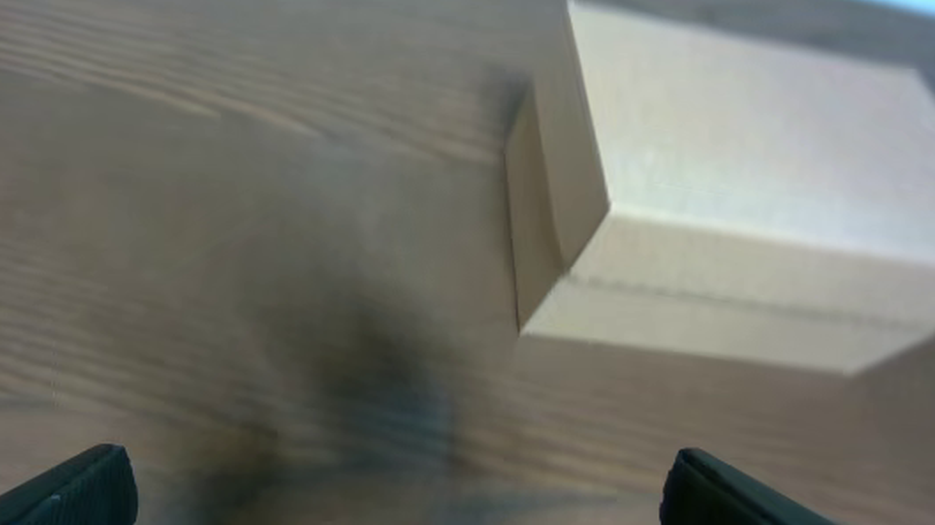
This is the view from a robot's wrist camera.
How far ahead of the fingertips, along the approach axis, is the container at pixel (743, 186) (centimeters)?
about 14.5 centimeters
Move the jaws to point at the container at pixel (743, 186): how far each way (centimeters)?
13.7 centimeters to the right, 0.5 centimeters up
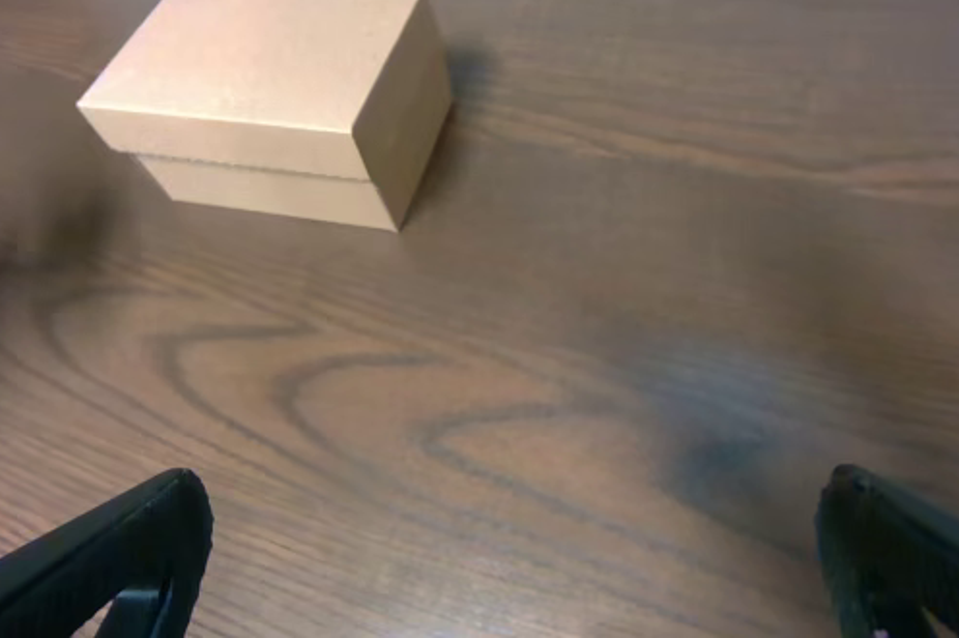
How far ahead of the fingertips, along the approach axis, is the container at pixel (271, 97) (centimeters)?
about 30.9 centimeters
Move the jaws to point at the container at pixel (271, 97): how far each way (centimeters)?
14.1 centimeters to the left, 2.0 centimeters up
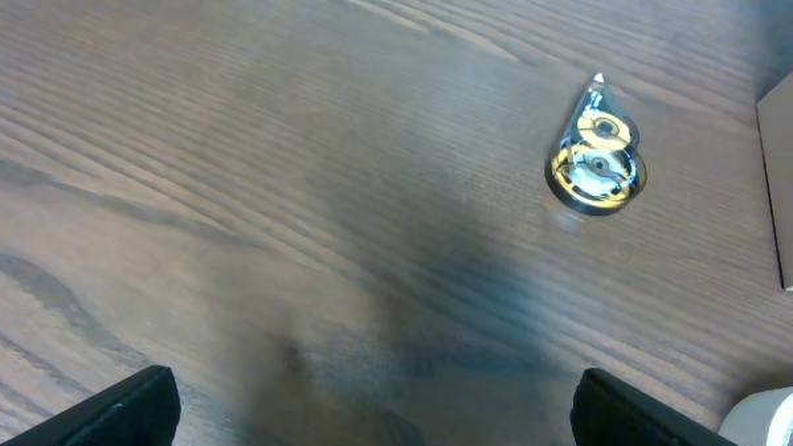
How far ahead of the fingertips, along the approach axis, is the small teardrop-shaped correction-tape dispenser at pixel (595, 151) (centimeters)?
about 15.0 centimeters
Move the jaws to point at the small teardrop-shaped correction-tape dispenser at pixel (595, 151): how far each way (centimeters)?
11.6 centimeters to the right, 1.5 centimeters up
